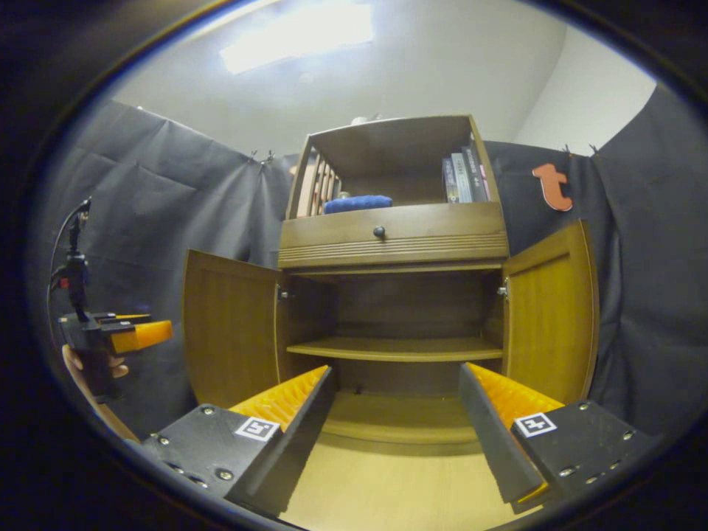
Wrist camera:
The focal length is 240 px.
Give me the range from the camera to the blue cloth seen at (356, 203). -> About 55.4 cm.
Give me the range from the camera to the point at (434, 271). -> About 45.4 cm.
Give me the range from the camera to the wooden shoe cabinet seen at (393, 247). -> About 47.0 cm.
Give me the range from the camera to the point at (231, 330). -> About 39.6 cm.
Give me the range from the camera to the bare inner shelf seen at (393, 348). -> About 56.4 cm.
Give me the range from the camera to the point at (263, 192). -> About 101.6 cm.
